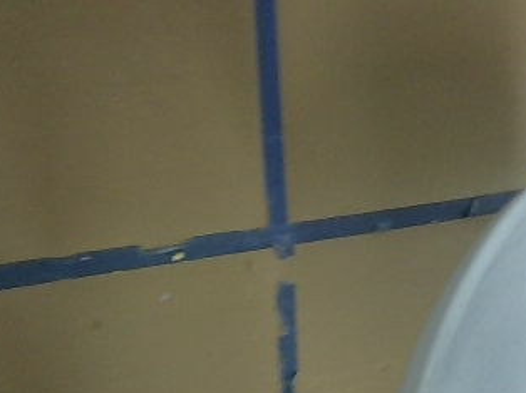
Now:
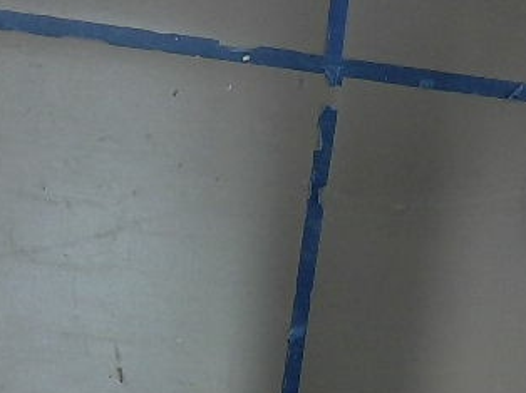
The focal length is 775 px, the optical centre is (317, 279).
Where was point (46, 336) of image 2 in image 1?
out of view
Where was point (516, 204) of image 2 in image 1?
out of view
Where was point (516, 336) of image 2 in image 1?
out of view
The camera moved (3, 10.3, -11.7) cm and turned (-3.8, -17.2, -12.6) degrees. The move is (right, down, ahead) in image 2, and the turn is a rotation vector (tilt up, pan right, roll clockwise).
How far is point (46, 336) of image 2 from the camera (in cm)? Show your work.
In image 1: out of view, so can't triangulate
Estimated depth ≈ 45.6 cm
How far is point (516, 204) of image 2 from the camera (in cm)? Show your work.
In image 1: out of view, so can't triangulate
Estimated depth ≈ 45.8 cm
